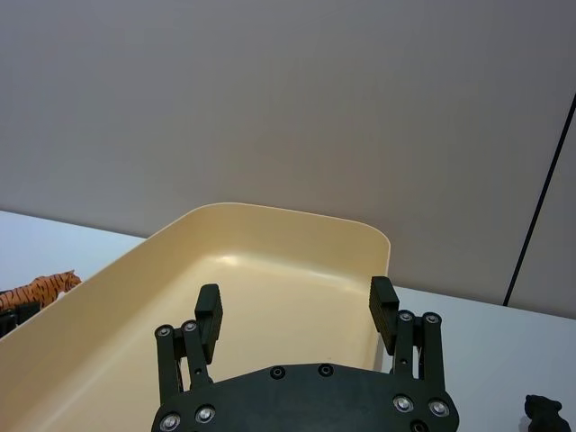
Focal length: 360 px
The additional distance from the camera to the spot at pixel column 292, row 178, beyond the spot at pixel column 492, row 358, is 8.5 cm.
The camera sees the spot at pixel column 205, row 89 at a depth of 41.1 cm.
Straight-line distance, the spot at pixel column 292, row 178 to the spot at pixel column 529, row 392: 32.1 cm.
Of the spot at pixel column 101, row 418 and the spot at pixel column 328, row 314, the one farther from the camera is the spot at pixel column 328, row 314.
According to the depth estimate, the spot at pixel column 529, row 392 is 31.8 cm from the camera.
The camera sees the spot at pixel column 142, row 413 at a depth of 28.6 cm.
